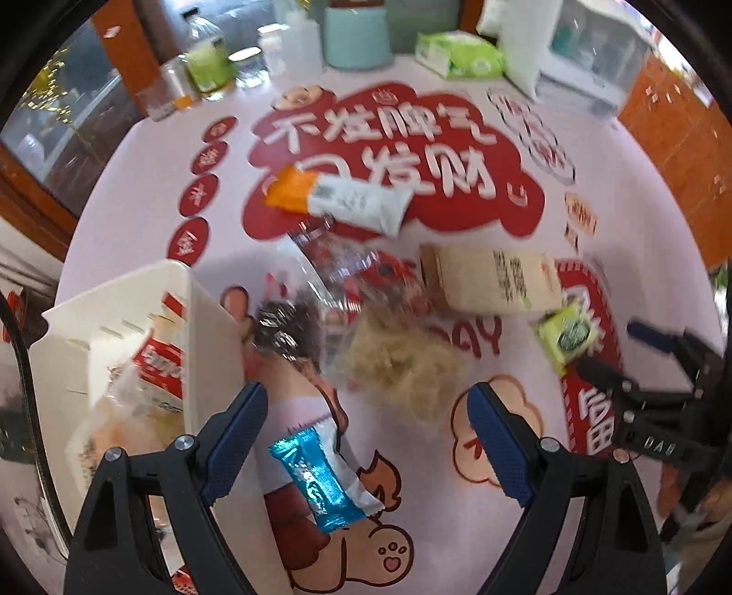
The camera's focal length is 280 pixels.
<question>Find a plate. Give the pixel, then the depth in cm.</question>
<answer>not in the image</answer>
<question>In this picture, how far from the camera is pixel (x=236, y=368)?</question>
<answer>approximately 18.2 cm</answer>
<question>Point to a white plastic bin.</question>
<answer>(x=201, y=320)</answer>
